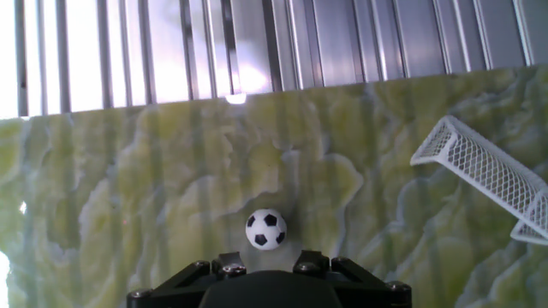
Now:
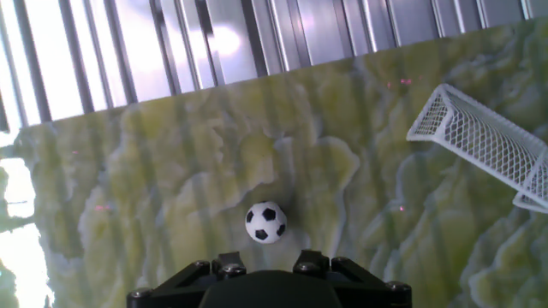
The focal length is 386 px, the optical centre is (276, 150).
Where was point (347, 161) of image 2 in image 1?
[350, 178]
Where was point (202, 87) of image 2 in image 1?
[219, 96]
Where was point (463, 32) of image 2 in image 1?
[469, 71]
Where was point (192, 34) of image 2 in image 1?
[216, 48]
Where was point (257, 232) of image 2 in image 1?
[257, 237]
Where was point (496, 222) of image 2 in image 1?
[493, 254]
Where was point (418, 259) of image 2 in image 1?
[414, 285]
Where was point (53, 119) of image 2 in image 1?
[72, 110]
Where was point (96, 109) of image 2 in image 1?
[115, 106]
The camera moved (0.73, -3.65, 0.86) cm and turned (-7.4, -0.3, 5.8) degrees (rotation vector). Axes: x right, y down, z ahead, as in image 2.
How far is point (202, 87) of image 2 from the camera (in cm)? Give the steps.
In image 1: (219, 96)
Lens distortion: small
Corrected for the turn = (219, 96) rotated by (7.4, 0.3, -5.8) degrees = (212, 50)
Parallax in y = 50 - 87 = -37 px
Pixels from centre = 50 - 150 = -100 px
Depth = (focal length * move down - pixels from centre * move ahead) / parallax = (386 * (-3.65) - (-100) * 0.86) / (-37) = (-1408.9 - (-86)) / (-37) = -1322.9 / (-37) = 35.8 cm
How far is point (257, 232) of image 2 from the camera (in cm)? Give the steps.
In image 1: (257, 237)
Lens distortion: small
Corrected for the turn = (257, 237) rotated by (7.4, 0.3, -5.8) degrees = (266, 187)
Parallax in y = 187 - 232 = -45 px
Pixels from centre = 187 - 150 = 37 px
Depth = (focal length * move down - pixels from centre * move ahead) / parallax = (386 * (-3.65) - 37 * 0.86) / (-45) = (-1408.9 - 31.82) / (-45) = -1440.72 / (-45) = 32.0 cm
